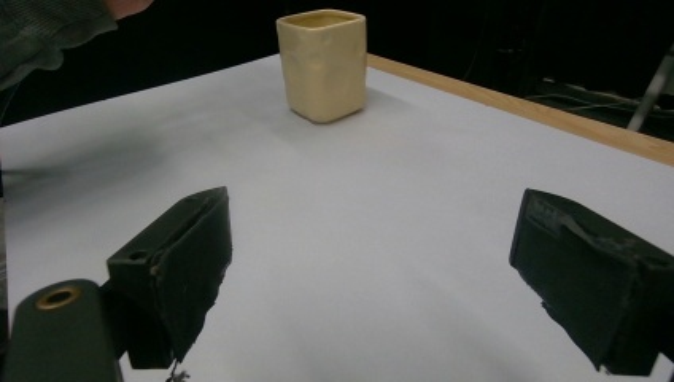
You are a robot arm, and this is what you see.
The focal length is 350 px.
Query: I need to know: is the spot at pixel <377, 144> over 60 centimetres from the camera?
Result: Nope.
Query: Compute the depth of the spot at pixel <484, 112> in camera coordinates.
Result: 42.4 centimetres.
Query: How far back from the lens is the spot at pixel <131, 223>?
Result: 29.5 centimetres.
Query: Figure out whether the spot at pixel <226, 40> or the spot at pixel <458, 166> is nearer the camera.
Result: The spot at pixel <458, 166>.
Query: What's the depth of the spot at pixel <172, 249> in this frame?
Result: 6.8 centimetres.
Query: I need the actual distance from the spot at pixel <484, 112> to the spot at pixel <131, 223>, not the on-screen one.
Result: 40.0 centimetres.
Query: The spot at pixel <100, 293> — depth?
Result: 6.2 centimetres.
